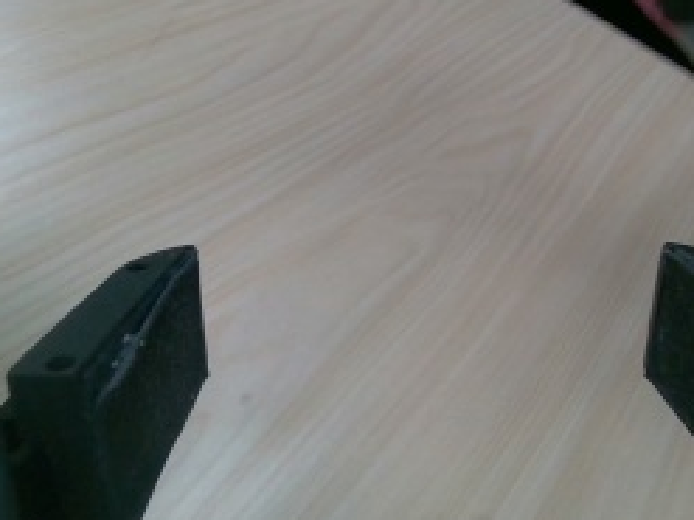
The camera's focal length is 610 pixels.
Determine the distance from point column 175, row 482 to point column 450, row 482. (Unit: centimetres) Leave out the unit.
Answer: 8.7
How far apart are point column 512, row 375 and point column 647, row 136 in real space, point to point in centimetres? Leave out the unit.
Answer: 22.4
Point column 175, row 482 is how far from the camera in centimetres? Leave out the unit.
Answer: 18.2
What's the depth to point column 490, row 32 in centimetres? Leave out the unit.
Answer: 40.8
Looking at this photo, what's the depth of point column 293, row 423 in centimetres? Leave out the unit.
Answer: 20.1
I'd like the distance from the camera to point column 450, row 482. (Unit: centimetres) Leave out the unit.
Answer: 20.1
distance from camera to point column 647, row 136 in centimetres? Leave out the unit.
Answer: 37.4
